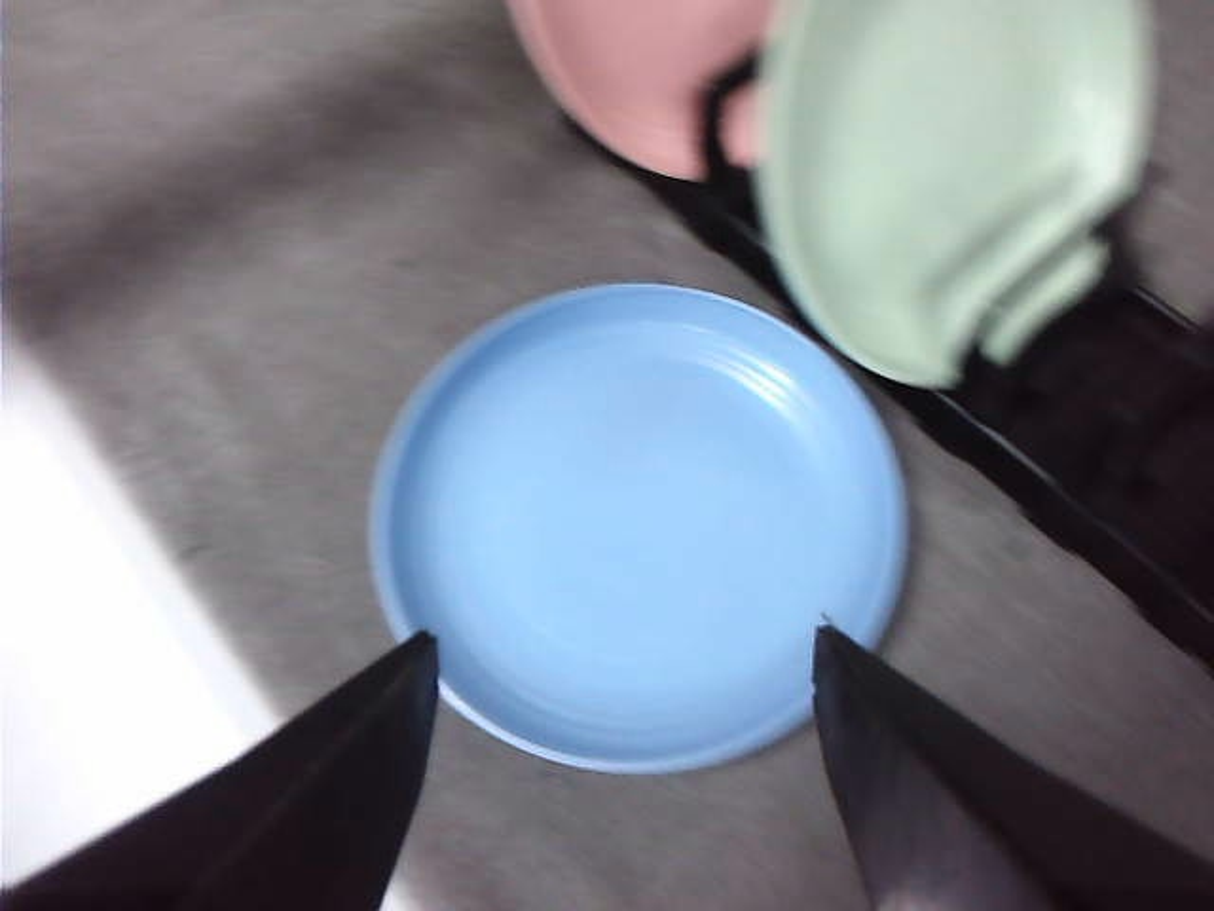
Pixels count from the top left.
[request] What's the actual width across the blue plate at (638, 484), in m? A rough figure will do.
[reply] Roughly 0.20 m.
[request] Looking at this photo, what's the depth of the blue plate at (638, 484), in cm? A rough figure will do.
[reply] Roughly 35 cm.
